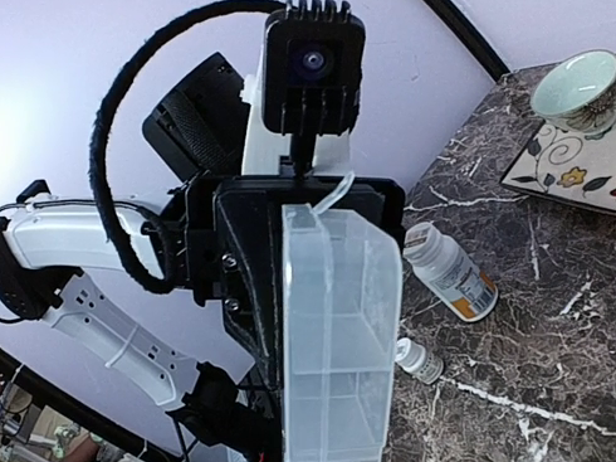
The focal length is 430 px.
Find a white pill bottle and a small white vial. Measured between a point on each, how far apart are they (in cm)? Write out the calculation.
White pill bottle: at (443, 264), depth ≈ 37.7 cm
Small white vial: at (418, 361), depth ≈ 39.8 cm
Gap in the image plane ≈ 9.2 cm
Depth gap = 39.8 - 37.7 = 2.1 cm
Straight-line distance = sqrt(gap in the image plane^2 + depth gap^2) = sqrt(9.2^2 + 2.1^2) = 9.4 cm
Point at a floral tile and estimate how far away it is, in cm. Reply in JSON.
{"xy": [605, 173], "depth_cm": 36.9}
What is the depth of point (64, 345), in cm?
65.0
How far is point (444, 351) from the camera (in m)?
0.427
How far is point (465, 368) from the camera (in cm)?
39.0
